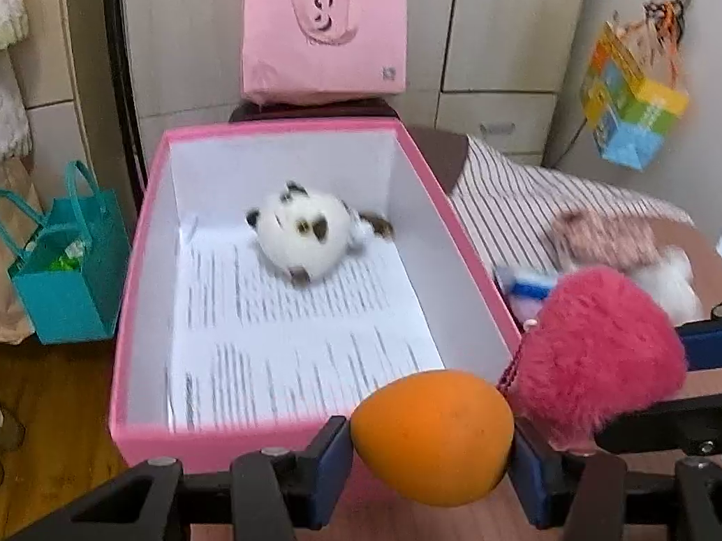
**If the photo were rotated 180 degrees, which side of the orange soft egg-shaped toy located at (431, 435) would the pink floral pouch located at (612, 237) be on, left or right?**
left

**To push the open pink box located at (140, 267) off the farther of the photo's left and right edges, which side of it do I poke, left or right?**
left

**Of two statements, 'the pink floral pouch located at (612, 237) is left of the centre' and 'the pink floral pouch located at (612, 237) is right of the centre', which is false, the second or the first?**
the first

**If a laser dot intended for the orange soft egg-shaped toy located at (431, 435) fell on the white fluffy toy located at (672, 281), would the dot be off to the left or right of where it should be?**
right

